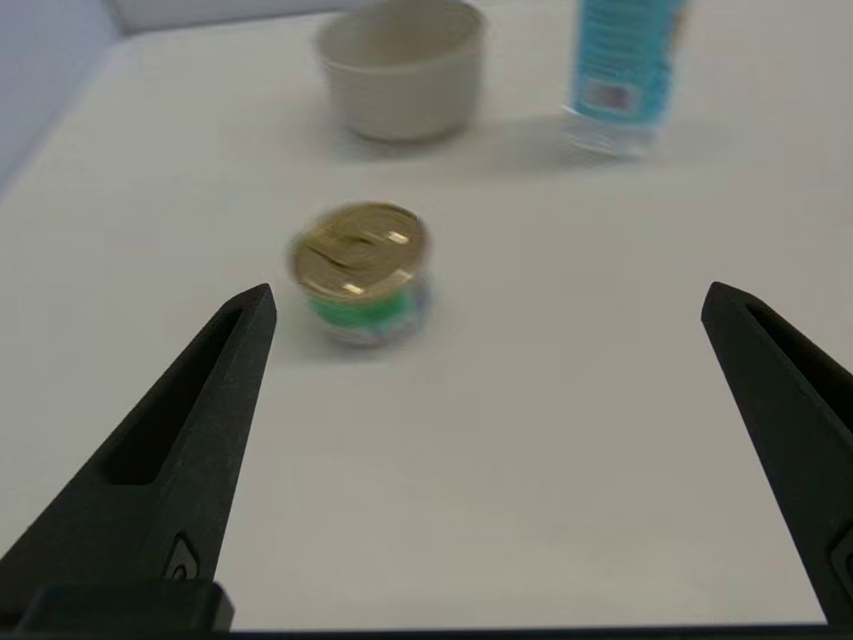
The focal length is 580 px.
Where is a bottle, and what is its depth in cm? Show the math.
Location: (622, 84)
Opposite edges: (574, 70), (672, 81)
Size in pixels = √((672 − 574)² + (81 − 70)²) = 99 px
True size ≈ 5.7 cm
Distance = focal length × true size / size in pixels = 580 × 5.7 / 99 = 33.4 cm
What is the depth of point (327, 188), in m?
0.373
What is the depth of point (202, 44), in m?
0.537
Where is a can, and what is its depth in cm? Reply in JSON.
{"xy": [361, 270], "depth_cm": 27.0}
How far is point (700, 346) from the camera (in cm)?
26.8
